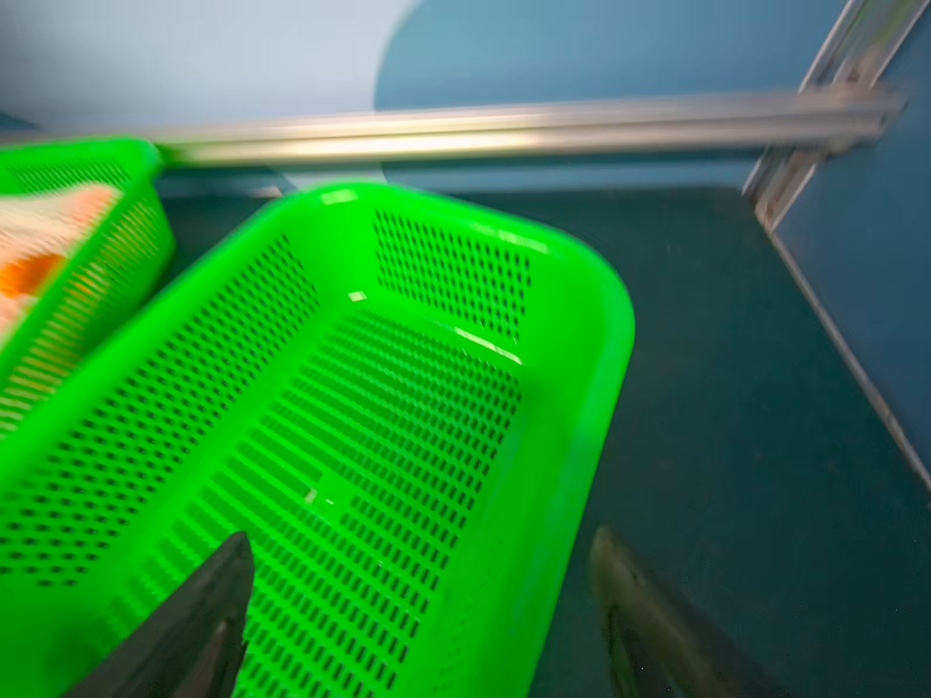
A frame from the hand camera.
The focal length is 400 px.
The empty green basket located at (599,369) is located 151 millimetres from the end effector's fingertips.
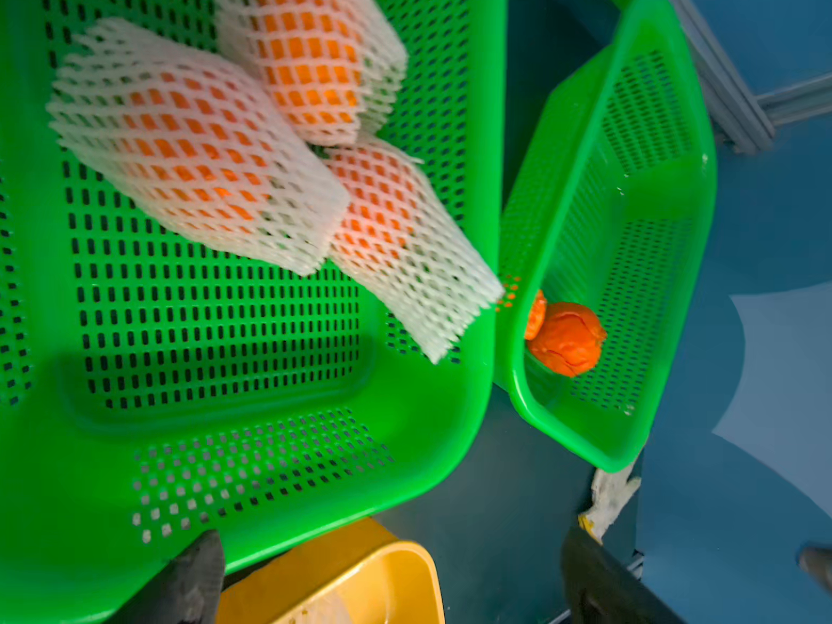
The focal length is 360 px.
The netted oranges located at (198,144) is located 161 millimetres from the end effector's fingertips.
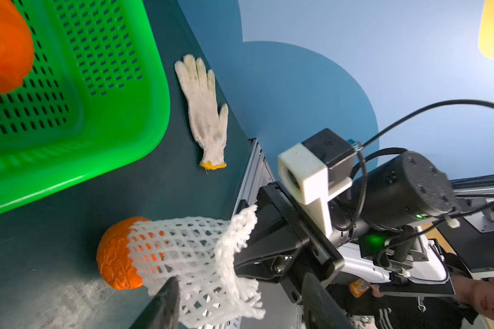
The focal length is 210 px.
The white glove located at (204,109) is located 345 millimetres from the end effector's fingertips.
